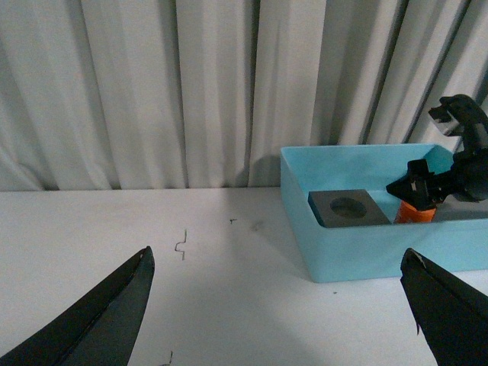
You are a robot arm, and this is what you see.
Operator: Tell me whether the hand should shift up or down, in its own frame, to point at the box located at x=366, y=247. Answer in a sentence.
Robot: To aim directly at the box located at x=366, y=247, the end effector must shift, in its own frame, down.
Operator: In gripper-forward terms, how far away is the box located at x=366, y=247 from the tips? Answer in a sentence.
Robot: The fingertips would draw level with the box located at x=366, y=247 after a forward move of 20.9 cm.
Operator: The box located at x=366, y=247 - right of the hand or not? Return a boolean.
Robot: True
